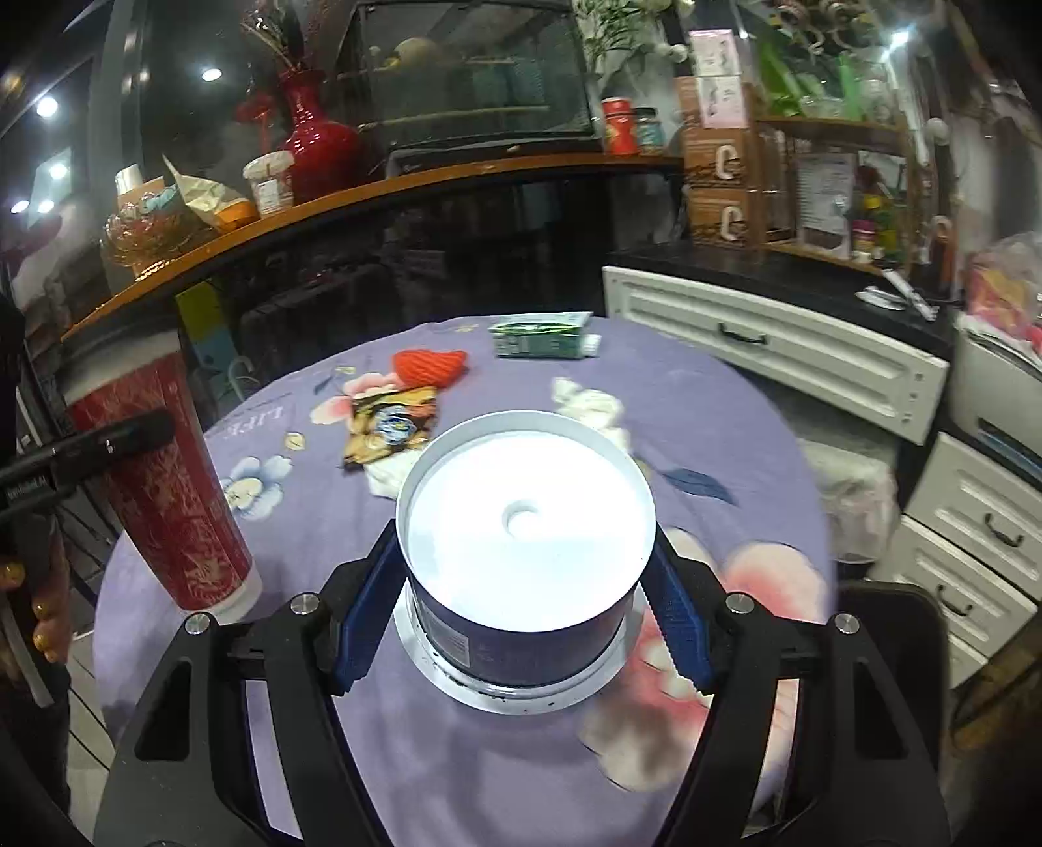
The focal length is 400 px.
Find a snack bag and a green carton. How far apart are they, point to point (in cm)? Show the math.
Snack bag: pixel (391, 430), depth ~ 37.7 cm
Green carton: pixel (541, 336), depth ~ 46.7 cm
Offset across the image ~ 18.7 cm
Depth offset = 46.7 - 37.7 = 9.0 cm
Total distance = sqrt(offset across the image**2 + depth offset**2) = sqrt(18.7**2 + 9.0**2) = 20.8 cm
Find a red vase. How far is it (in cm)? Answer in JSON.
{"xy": [313, 144], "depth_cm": 65.4}
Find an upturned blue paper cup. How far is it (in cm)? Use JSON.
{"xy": [521, 561], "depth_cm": 8.4}
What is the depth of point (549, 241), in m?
1.534
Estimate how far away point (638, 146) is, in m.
0.830
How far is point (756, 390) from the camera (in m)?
0.356
